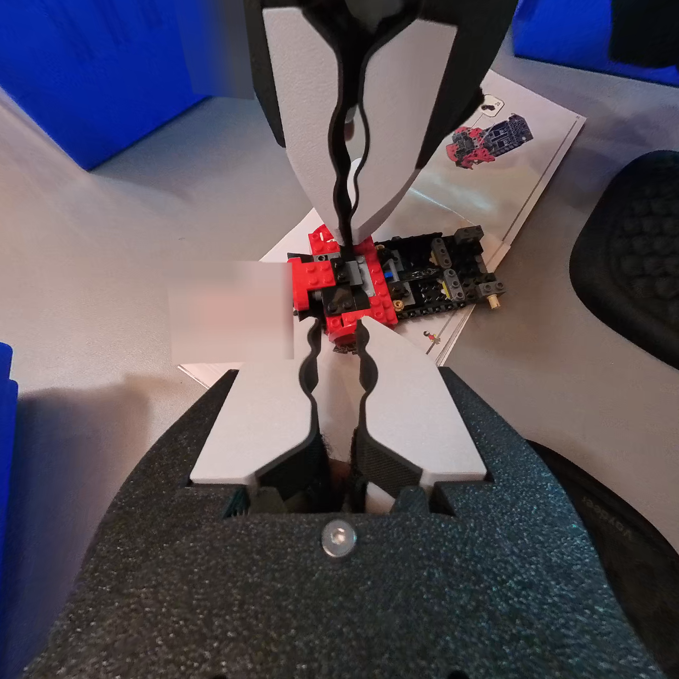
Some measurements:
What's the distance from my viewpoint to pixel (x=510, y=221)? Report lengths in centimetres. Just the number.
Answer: 21.1
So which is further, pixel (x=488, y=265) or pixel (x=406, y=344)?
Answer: pixel (x=488, y=265)
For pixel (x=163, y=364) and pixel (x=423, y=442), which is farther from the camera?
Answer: pixel (x=163, y=364)
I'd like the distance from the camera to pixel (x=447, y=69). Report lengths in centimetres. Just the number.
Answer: 9.2
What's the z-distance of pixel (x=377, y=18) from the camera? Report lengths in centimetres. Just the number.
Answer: 10.2
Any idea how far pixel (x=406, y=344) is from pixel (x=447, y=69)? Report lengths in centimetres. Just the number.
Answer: 9.0
